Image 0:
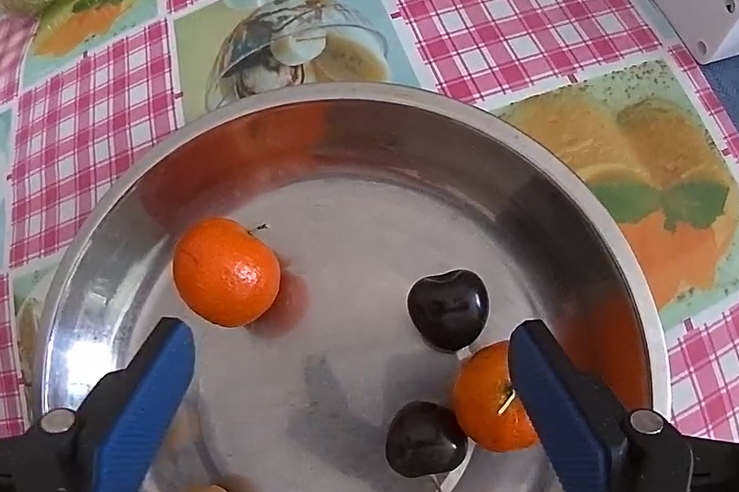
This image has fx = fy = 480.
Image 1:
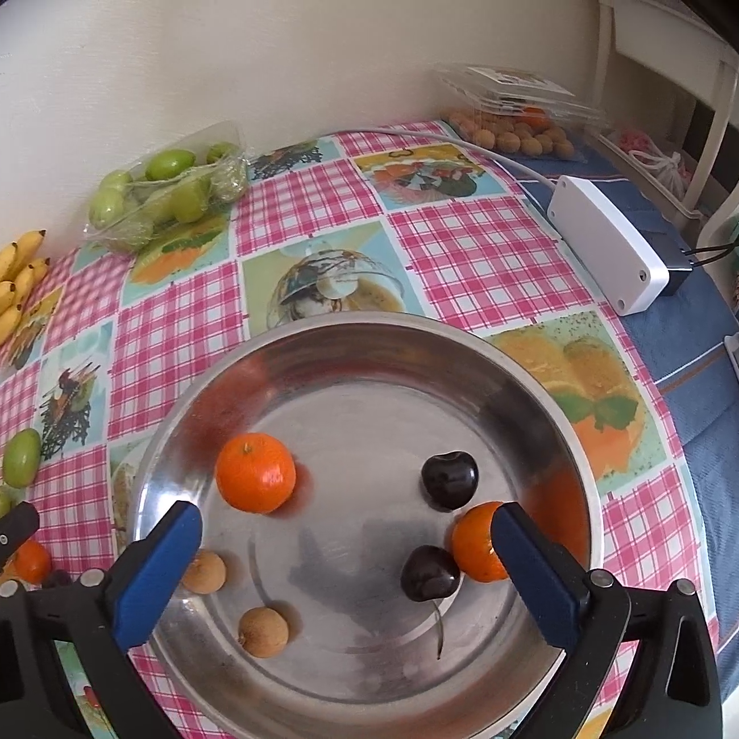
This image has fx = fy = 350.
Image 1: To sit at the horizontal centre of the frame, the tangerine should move right.
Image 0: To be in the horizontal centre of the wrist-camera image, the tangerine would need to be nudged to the right.
